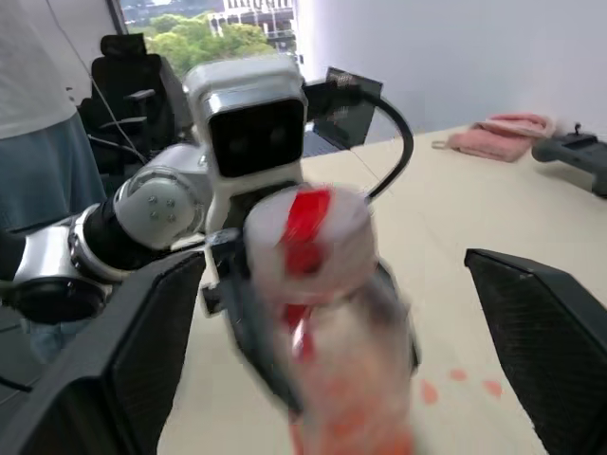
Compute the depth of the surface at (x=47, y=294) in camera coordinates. 29.1 cm
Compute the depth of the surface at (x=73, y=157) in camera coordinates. 91.5 cm
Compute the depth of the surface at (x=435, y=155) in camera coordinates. 76.1 cm
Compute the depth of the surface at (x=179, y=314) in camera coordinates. 8.2 cm
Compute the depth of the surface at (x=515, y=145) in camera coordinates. 71.8 cm
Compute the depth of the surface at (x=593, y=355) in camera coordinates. 6.0 cm
